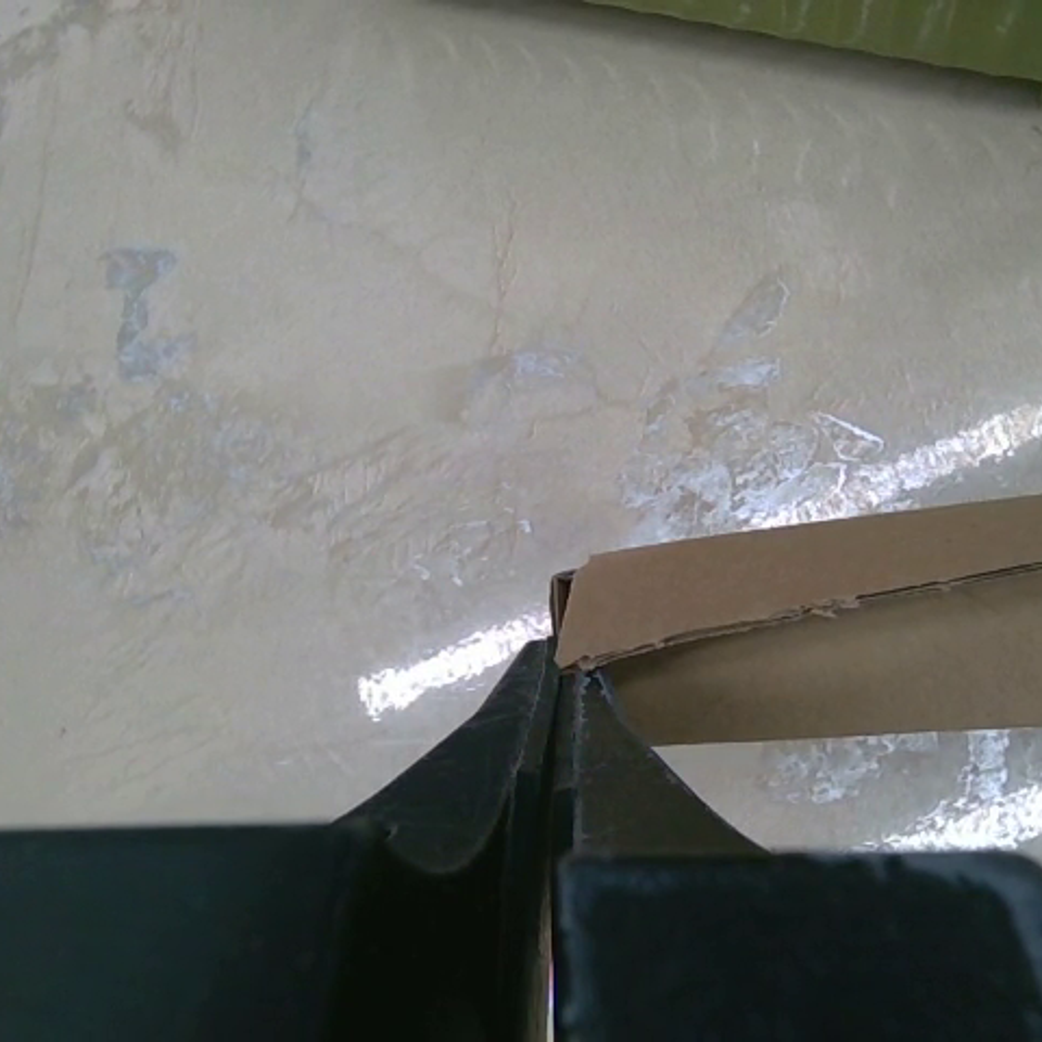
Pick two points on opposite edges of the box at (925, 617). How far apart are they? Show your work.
Actual span ≈ 3.9 cm
Opposite edges: (920, 511), (932, 730)
Span in the image = √((932 − 920)² + (730 − 511)²) = 219 px
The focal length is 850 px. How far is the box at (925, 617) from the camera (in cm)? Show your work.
Distance from the camera = focal length × actual span / span in the image = 850 × 3.9 / 219 = 15.1 cm
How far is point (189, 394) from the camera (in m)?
0.32
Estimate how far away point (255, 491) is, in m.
0.31
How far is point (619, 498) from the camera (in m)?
0.29
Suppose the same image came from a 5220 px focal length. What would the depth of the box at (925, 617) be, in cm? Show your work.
Distance from the camera = focal length × actual span / span in the image = 5220 × 3.9 / 219 = 93.0 cm
